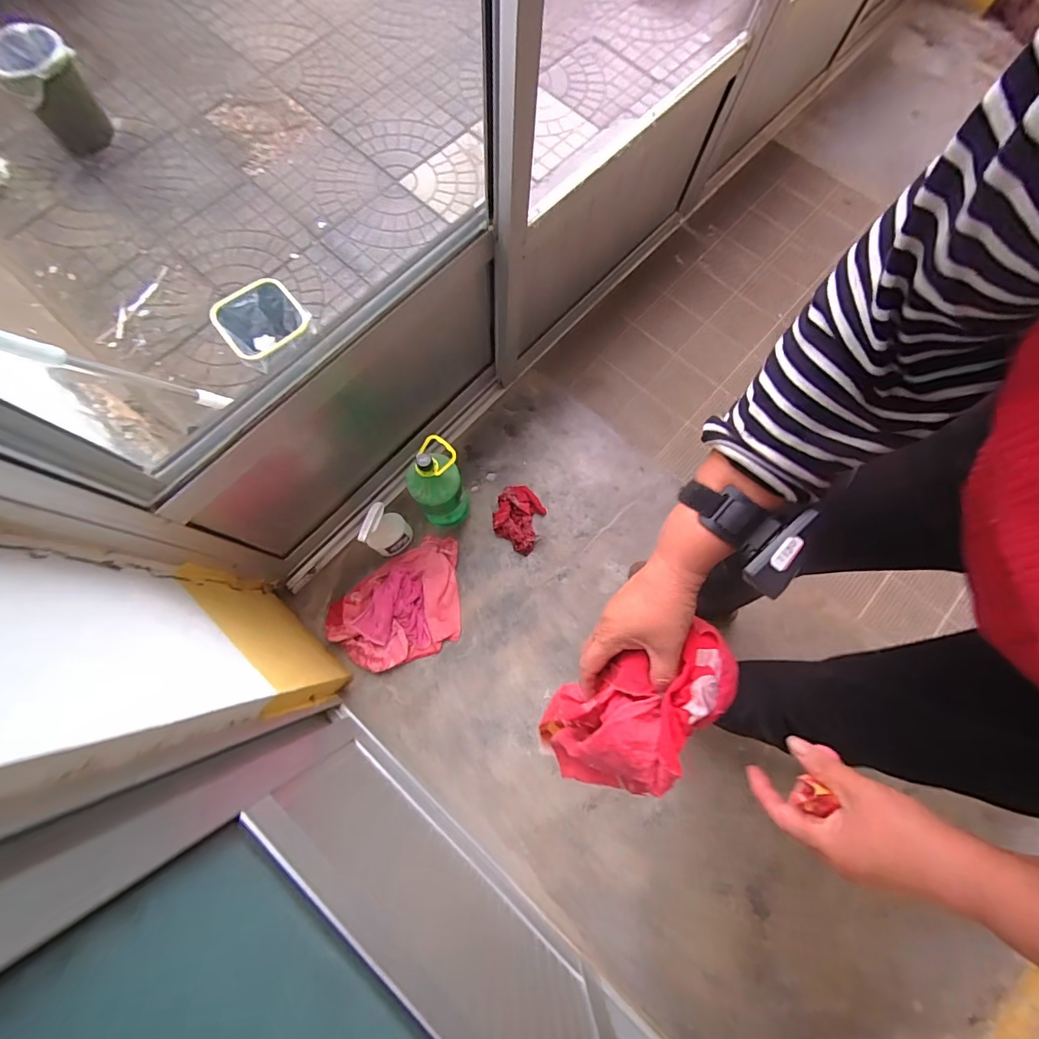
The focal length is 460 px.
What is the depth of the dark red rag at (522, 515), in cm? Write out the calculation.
Edges: (533, 492), (513, 549)
Actual size ~ 15.1 cm
Size in pixels = sqrt((533 - 513)**2 + (549 - 492)**2) = 60 px
Distance = focal length * actual size / size in pixels = 460 * 15.1 / 60 = 115.8 cm
